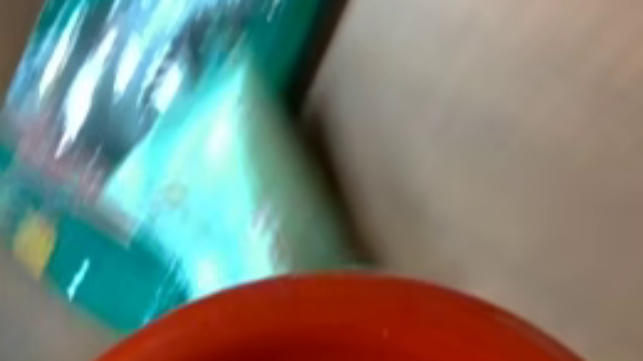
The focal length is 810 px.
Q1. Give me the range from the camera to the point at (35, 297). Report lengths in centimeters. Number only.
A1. 39.8

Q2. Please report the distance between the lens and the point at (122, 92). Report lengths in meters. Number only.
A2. 0.334

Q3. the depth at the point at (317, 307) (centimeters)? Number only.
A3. 8.5

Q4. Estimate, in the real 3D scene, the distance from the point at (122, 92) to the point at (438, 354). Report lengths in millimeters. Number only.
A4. 274

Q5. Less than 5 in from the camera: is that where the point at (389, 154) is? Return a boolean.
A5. False

